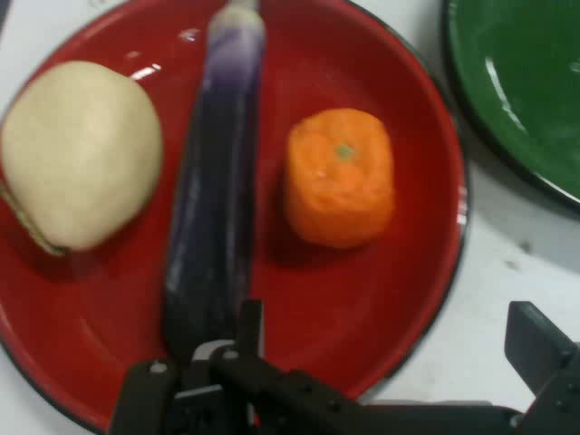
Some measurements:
**Find the real distance, not the image one, between the orange block at (340, 178) and the aubergine at (213, 200). Tell me briefly.**
approx 0.060 metres

**camera to the aubergine at (213, 200) distance pls
Tell me briefly.**
0.252 metres, roughly.

**Quick one: depth of the surface at (82, 163)? Answer in a sentence.**
That's 0.244 metres.

